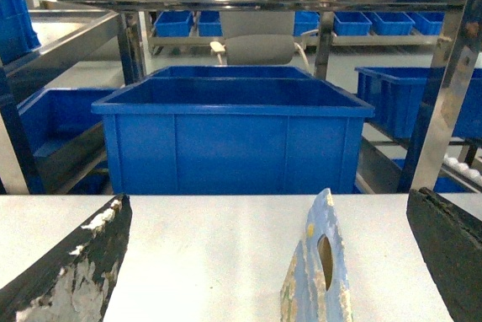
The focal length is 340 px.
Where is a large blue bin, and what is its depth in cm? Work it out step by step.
Position in the image: (183, 136)
Edges: (105, 136), (360, 136)
Size in the image = 360 − 105 = 255 px
Real size ≈ 42.9 cm
Distance from the camera = focal length × real size ÷ size in the image = 340 × 42.9 ÷ 255 = 57.2 cm
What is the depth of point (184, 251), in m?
0.436
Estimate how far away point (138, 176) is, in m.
0.590
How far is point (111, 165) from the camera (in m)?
0.583
